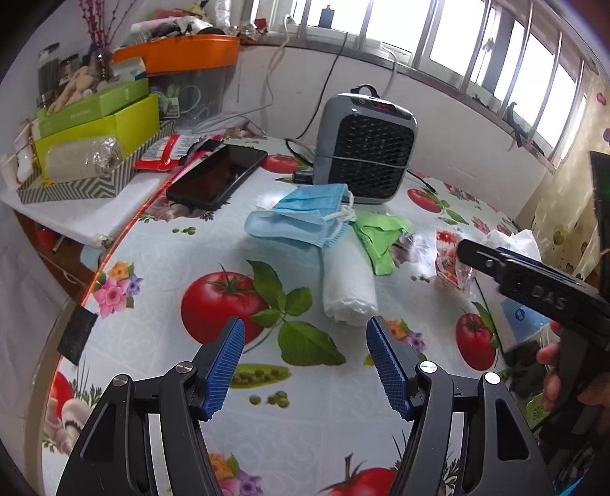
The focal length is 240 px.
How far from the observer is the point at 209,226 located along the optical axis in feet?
0.717

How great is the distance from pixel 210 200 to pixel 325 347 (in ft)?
0.615

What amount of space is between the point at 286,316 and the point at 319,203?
100 millimetres

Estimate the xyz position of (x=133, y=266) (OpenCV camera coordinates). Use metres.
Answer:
(-0.153, 0.006, 0.170)

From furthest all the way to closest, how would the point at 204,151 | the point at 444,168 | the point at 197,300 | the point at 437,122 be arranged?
the point at 444,168 > the point at 437,122 > the point at 204,151 > the point at 197,300

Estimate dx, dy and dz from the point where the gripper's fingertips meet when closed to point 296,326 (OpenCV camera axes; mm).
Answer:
(-6, 15, 37)

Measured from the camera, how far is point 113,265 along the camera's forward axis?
0.539 feet

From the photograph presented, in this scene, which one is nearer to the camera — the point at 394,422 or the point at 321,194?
the point at 394,422

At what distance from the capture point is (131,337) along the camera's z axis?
0.132 m

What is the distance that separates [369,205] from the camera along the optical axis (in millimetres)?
293

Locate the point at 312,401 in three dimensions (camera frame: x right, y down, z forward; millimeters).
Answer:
(6, 93, 133)

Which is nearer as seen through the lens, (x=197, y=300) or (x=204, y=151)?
(x=197, y=300)

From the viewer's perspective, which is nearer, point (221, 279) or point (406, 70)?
point (221, 279)

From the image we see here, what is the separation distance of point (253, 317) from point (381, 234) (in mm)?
143

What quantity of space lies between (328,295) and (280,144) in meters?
0.323

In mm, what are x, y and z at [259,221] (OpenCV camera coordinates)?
(-40, -33, 205)

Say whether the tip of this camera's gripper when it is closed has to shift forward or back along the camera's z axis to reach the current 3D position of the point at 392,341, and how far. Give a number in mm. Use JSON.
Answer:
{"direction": "back", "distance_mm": 40}

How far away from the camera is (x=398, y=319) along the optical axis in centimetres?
18.6

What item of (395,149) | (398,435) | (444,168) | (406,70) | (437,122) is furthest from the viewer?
(444,168)

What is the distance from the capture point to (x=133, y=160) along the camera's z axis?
0.820 feet

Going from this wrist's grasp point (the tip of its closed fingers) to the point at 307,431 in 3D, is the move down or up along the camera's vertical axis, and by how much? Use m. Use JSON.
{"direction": "down", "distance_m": 0.073}

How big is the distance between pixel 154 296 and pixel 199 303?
1.58 inches

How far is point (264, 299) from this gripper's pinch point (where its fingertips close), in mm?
56

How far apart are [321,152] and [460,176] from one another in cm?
52.3

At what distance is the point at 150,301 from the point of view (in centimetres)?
15.5

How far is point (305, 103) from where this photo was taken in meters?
0.481

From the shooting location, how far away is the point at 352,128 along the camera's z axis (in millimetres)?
211
